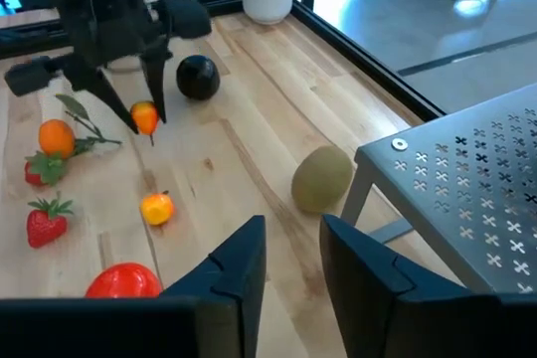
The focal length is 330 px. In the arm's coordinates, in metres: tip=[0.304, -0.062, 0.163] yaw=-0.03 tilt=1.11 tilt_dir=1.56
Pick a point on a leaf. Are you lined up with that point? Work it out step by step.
Leaf: at (74, 106)
Where the gripper would land if lowered vertically: below the image
Gap right in the image ~ -0.238 m
Gap up in the image ~ 0.248 m
Image right, in the arm's axes = (cos(yaw), sin(yaw)) = (cos(-0.03), sin(-0.03)) = (1.000, -0.030)
Image up, in the arm's axes = (-sin(yaw), cos(yaw)) = (0.030, 1.000)
Move = gap right * image right + gap up * image up = -0.238 * (1.000, -0.030) + 0.248 * (0.030, 1.000) = (-0.231, 0.255) m
Target = tip + move = (0.304, -0.062) + (-0.231, 0.255) = (0.073, 0.193) m
Distance to move = sqrt((-0.231)**2 + 0.255**2) = 0.344 m
Lined up (within 0.02 m)? 0.344 >= 0.02, so no
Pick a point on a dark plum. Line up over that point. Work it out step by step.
Dark plum: at (197, 77)
Where the gripper would land if lowered vertically: below the image
Gap right in the image ~ -0.109 m
Gap up in the image ~ 0.320 m
Image right, in the arm's axes = (cos(yaw), sin(yaw)) = (cos(-0.03), sin(-0.03)) = (1.000, -0.030)
Image up, in the arm's axes = (-sin(yaw), cos(yaw)) = (0.030, 1.000)
Move = gap right * image right + gap up * image up = -0.109 * (1.000, -0.030) + 0.320 * (0.030, 1.000) = (-0.099, 0.323) m
Target = tip + move = (0.304, -0.062) + (-0.099, 0.323) = (0.205, 0.261) m
Distance to move = sqrt((-0.099)**2 + 0.323**2) = 0.338 m
Already lined up (within 0.02 m)? 0.338 >= 0.02, so no
